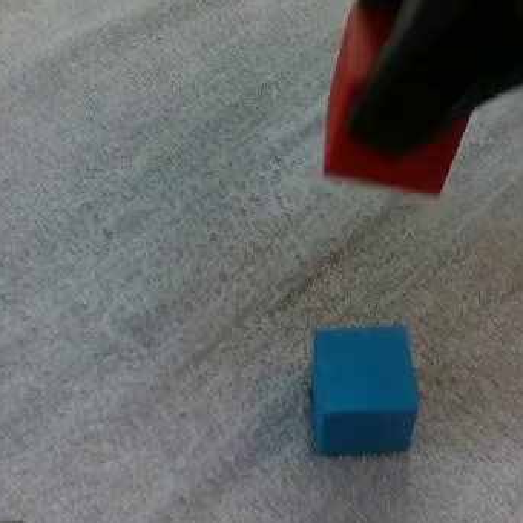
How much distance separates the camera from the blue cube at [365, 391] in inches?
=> About 15 inches.
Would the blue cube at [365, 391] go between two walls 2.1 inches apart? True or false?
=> true
